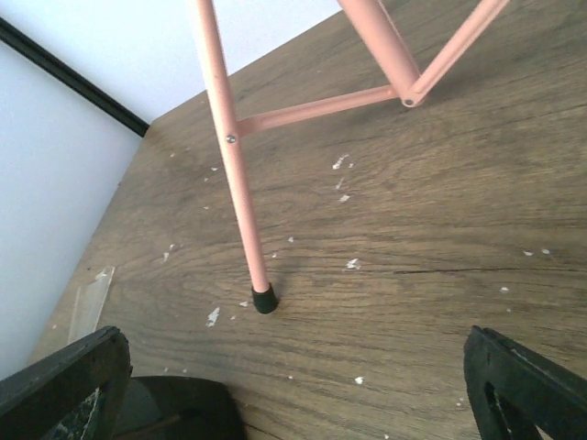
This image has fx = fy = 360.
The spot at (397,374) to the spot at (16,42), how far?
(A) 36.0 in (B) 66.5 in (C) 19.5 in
(A)

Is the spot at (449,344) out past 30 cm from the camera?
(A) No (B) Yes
(A)

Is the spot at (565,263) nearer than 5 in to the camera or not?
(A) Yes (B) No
(B)

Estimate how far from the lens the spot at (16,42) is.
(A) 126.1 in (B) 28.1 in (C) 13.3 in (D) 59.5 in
(B)

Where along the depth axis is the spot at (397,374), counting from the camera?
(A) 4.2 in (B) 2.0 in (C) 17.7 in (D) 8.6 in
(D)

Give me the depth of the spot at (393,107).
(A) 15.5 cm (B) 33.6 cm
(B)

